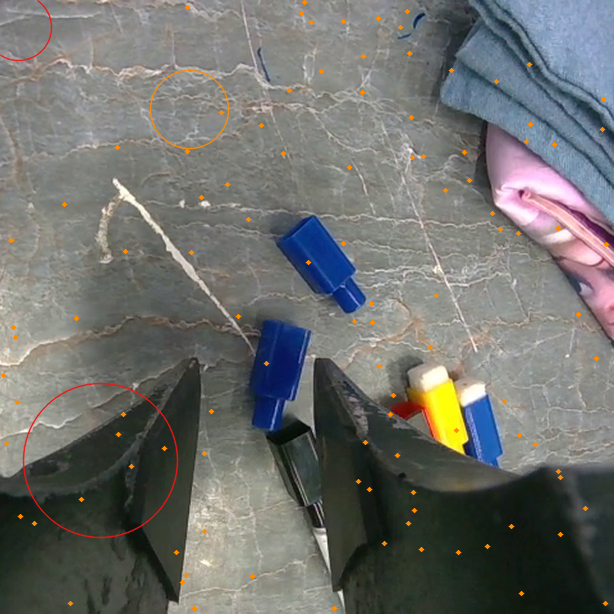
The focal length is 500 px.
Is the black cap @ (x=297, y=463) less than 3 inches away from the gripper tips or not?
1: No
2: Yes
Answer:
2: Yes
